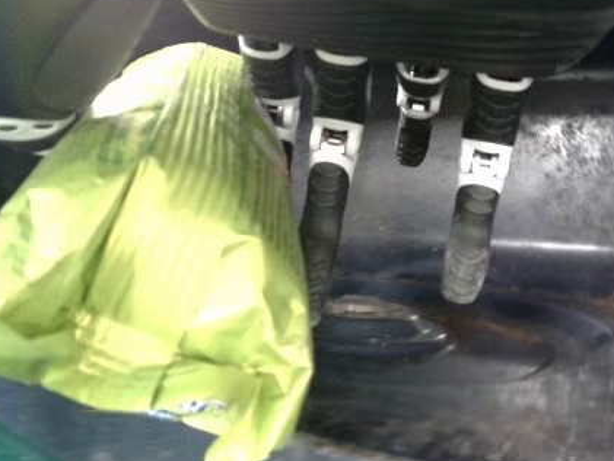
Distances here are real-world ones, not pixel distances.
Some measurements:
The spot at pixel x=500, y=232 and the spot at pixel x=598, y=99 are 4.6 inches apart.
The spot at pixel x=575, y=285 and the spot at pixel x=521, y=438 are 10.5 inches apart.
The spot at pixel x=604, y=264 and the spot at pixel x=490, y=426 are 10.6 inches apart.
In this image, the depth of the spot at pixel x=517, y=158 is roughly 14.4 inches.
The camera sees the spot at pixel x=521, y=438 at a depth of 4.1 inches.
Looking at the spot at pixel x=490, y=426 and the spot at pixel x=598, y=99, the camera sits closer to the spot at pixel x=490, y=426.
